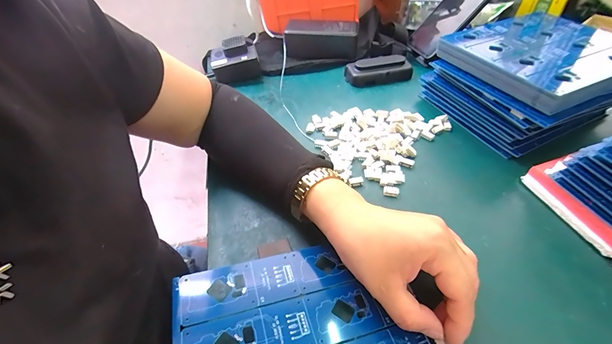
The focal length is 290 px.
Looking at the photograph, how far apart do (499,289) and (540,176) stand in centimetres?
13.3

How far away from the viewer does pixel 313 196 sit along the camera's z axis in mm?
247

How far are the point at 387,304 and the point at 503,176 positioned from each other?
0.751ft

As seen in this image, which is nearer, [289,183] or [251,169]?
[289,183]

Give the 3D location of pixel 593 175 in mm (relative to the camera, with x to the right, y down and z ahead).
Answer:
(260, 4, 266)

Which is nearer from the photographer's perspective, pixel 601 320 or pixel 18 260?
pixel 18 260

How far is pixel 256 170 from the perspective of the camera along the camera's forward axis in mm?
307

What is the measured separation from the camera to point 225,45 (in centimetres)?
50.7

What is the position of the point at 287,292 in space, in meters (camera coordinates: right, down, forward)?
(-0.014, 0.096, 0.234)

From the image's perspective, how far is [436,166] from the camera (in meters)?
0.352

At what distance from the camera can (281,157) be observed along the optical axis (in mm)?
287

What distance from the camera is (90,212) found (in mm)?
165

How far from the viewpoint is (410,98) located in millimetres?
462

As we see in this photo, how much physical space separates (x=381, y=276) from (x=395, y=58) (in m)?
0.404

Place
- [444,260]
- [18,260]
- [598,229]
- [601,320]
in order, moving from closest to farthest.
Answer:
1. [18,260]
2. [444,260]
3. [601,320]
4. [598,229]

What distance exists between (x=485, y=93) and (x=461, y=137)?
6.1 cm

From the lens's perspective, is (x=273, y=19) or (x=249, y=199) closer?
(x=249, y=199)

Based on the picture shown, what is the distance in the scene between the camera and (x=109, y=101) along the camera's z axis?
0.214 metres

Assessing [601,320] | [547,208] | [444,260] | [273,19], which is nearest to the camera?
[444,260]

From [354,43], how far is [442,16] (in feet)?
0.993

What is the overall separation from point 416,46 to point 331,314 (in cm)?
48.9

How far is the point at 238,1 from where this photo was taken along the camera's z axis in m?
0.570

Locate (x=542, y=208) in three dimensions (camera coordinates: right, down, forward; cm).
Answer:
(24.5, 3.8, 30.4)
